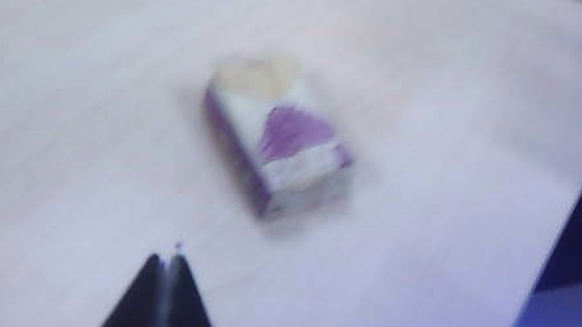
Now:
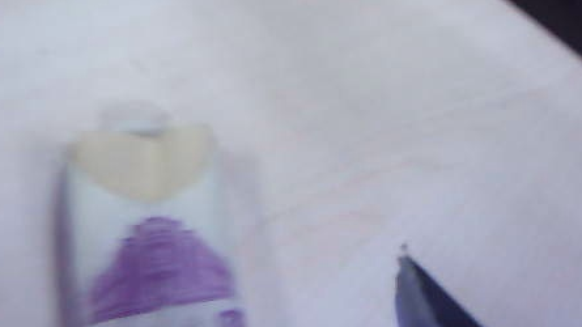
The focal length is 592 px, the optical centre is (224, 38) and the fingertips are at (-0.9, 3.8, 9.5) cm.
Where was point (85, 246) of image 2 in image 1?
[244, 128]
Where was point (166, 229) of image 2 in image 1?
[287, 112]
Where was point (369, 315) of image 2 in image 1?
[417, 148]
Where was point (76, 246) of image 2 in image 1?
[238, 129]
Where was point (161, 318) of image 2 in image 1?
[300, 157]
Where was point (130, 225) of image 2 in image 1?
[265, 113]
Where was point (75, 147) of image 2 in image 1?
[213, 78]
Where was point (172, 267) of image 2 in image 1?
[297, 130]
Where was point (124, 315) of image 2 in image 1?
[280, 158]
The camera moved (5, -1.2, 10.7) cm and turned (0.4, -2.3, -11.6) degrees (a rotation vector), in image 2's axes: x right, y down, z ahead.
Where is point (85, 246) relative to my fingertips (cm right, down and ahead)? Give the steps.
In image 1: (244, 128)
Lens distortion: small
Corrected for the turn = (244, 128) rotated by (-0.4, 2.3, 11.6) degrees = (249, 137)
Parallax in x = 249 - 85 = 164 px
Pixels from centre = 249 - 224 = 25 px
Depth = (focal length * move right - pixels from centre * move ahead) / parallax = (592 * 5 - 25 * 10.7) / 164 = (2960 - 267.5) / 164 = 2692.5 / 164 = 16.4 cm
Right of the camera = (x - centre x) * depth / focal length = (85 - 224) * 16.4 / 592 = -3.9 cm
Down from the camera = (y - centre y) * depth / focal length = (246 - 38) * 16.4 / 592 = 5.8 cm
From the fingertips = (right, down, depth) - fingertips = (-3.9, 5.8, 16.4) - (-0.9, 3.8, 9.5) = (-3.0, 2.0, 6.9) cm
If I closed now, would that point be between the fingertips? no
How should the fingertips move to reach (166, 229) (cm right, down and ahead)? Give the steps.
In image 1: (287, 112)
Lens distortion: small
Corrected for the turn = (287, 112) rotated by (-0.4, 2.3, 11.6) degrees = (294, 130)
Parallax in x = 294 - 166 = 128 px
Pixels from centre = 294 - 224 = 70 px
Depth = (focal length * move right - pixels from centre * move ahead) / parallax = (592 * 5 - 70 * 10.7) / 128 = (2960 - 749) / 128 = 2211 / 128 = 17.3 cm
Right of the camera = (x - centre x) * depth / focal length = (166 - 224) * 17.3 / 592 = -1.7 cm
Down from the camera = (y - centre y) * depth / focal length = (229 - 38) * 17.3 / 592 = 5.6 cm
From the fingertips = (right, down, depth) - fingertips = (-1.7, 5.6, 17.3) - (-0.9, 3.8, 9.5) = (-0.8, 1.8, 7.8) cm
If I closed now, would that point be between the fingertips? no
